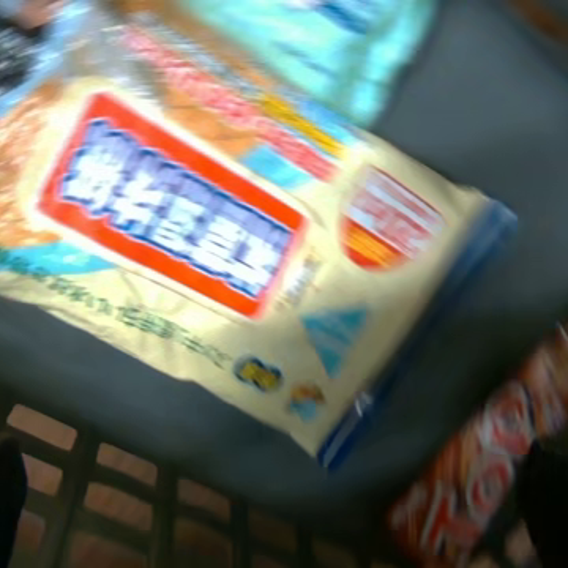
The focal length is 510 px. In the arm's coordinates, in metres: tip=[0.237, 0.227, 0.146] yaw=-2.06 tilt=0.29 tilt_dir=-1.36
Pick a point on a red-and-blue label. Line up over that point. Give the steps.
Red-and-blue label: at (169, 251)
Where the gripper would land: (209, 308)
Offset right in the image ≈ -0.013 m
Offset up in the image ≈ 0.022 m
Image right, in the arm's axes = (cos(yaw), sin(yaw)) = (cos(-2.06), sin(-2.06)) = (-0.470, -0.883)
Image up, in the arm's axes = (-sin(yaw), cos(yaw)) = (0.883, -0.470)
Move = offset right × image right + offset up × image up = -0.013 × (-0.470, -0.883) + 0.022 × (0.883, -0.470) = (0.026, 0.001) m
Target = tip + move = (0.237, 0.227) + (0.026, 0.001) = (0.263, 0.228) m
Distance to move = √(0.026² + 0.001²) = 0.026 m
Lined up before moving (within 0.02 m)? 0.026 ≥ 0.02, so no
